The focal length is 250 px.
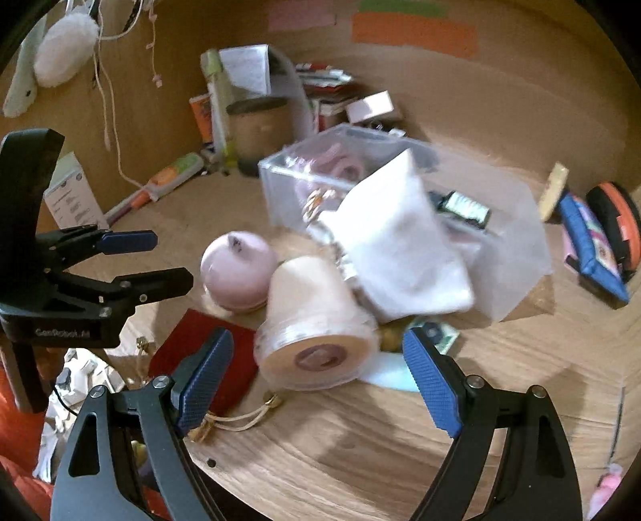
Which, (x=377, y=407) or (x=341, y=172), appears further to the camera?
(x=341, y=172)

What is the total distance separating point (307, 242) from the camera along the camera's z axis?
24.7cm

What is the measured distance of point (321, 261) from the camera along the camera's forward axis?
0.16m

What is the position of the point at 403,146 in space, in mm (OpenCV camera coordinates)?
(108, -149, 269)

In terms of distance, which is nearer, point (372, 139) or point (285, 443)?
point (285, 443)

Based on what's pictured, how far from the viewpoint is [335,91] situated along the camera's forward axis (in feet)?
0.93

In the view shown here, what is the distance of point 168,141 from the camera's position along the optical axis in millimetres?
348

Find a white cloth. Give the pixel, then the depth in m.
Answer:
(401, 249), 0.139 m

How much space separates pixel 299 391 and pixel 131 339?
157 millimetres

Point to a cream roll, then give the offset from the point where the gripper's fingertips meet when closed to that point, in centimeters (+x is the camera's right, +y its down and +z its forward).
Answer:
(317, 321), offset (-0.1, -1.2, -2.1)

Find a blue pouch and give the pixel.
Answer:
(589, 245)

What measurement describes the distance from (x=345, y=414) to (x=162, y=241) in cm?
27.2

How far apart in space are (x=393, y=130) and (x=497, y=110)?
0.19 meters

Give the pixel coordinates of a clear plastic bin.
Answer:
(517, 257)

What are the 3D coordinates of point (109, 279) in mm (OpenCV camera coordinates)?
(-250, 15, 222)

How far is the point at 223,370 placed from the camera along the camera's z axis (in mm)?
94

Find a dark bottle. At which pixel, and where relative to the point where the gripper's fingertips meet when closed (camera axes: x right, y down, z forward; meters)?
[467,206], offset (0.152, -0.097, 0.084)

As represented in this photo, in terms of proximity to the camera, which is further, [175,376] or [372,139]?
[372,139]

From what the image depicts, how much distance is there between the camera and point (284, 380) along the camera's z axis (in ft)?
0.43

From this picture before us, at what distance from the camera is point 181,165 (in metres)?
0.35

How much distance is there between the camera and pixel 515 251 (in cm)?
12.5

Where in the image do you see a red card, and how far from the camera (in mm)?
(180, 341), 164 mm

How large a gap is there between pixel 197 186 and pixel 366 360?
0.36 metres
